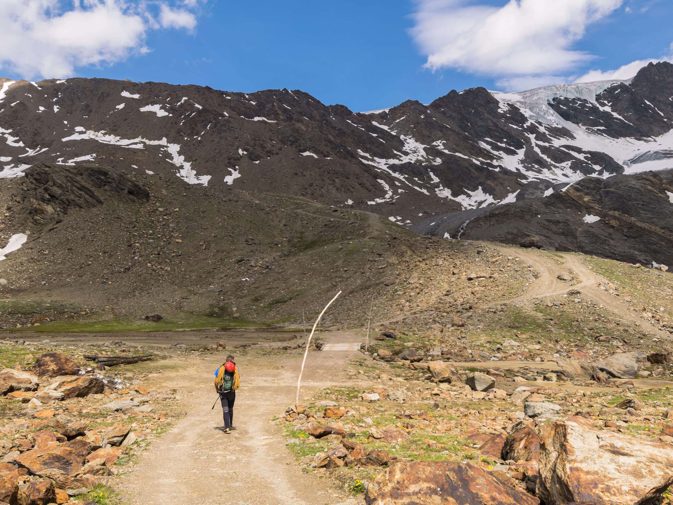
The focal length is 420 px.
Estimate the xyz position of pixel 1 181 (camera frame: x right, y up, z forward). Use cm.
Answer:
(-6310, 1341, 8186)

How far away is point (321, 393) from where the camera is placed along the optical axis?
68.8ft

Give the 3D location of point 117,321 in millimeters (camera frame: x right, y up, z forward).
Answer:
(-26662, -8480, 52301)

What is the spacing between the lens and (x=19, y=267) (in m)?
62.3

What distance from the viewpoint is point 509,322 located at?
37.7 metres

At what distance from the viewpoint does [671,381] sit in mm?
24974

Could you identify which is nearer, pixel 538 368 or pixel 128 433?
pixel 128 433

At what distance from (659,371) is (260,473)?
2943cm

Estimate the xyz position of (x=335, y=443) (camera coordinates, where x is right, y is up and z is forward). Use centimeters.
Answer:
(-1, -560, 1234)

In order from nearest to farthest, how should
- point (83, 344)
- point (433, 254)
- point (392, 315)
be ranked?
point (83, 344)
point (392, 315)
point (433, 254)

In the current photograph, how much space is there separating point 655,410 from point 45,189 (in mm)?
90220

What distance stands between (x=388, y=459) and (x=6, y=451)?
951 centimetres

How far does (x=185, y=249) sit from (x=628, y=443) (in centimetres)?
7263

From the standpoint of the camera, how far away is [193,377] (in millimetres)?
25237

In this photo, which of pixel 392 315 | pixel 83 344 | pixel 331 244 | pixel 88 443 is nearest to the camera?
pixel 88 443

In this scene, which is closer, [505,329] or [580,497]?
[580,497]

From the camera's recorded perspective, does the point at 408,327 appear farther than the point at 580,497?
Yes

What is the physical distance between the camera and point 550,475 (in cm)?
776

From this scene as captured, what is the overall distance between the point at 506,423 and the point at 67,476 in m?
13.3

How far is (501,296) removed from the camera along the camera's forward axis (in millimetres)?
44584

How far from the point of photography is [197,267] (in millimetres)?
69184

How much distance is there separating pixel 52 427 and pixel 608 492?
14.8 meters

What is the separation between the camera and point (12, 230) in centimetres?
7024
